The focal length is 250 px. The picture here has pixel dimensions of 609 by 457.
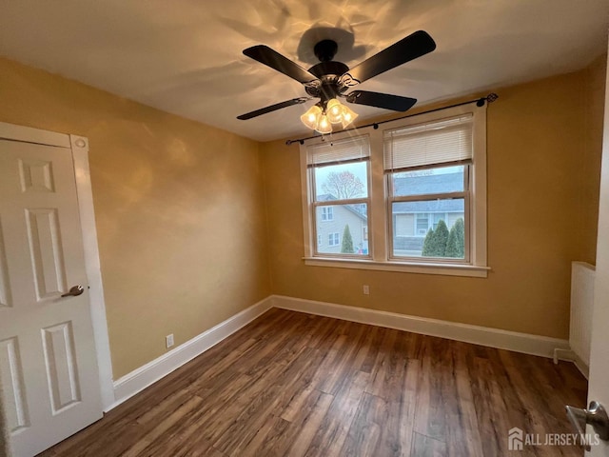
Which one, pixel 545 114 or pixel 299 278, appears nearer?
pixel 545 114

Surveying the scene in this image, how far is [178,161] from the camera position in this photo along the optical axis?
246 cm

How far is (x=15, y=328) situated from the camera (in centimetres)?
150

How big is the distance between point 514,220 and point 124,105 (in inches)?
140

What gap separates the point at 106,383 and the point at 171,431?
674mm

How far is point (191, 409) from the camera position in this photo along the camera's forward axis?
1.87m

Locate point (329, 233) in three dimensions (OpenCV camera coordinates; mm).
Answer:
(341, 71, 3367)

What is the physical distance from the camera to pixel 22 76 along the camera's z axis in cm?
157

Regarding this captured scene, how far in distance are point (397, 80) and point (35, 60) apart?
2.47 meters

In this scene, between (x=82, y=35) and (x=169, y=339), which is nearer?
(x=82, y=35)

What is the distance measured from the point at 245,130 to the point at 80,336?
8.14ft

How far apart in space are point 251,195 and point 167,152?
3.96ft

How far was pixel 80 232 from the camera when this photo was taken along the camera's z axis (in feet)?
5.81

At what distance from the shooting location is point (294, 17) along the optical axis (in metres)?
1.33

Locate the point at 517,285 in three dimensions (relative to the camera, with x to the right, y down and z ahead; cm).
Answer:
(200, 53, 234)

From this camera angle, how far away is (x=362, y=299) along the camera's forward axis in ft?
10.2

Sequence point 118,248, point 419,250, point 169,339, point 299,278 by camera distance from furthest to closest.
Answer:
point 299,278
point 419,250
point 169,339
point 118,248

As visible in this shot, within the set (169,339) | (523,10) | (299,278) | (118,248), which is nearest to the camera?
(523,10)

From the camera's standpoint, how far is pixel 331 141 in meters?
2.99

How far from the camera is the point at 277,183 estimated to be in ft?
11.6

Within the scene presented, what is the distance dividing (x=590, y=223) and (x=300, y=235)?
2751mm

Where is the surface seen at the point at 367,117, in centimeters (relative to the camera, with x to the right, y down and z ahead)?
(72, -127, 284)
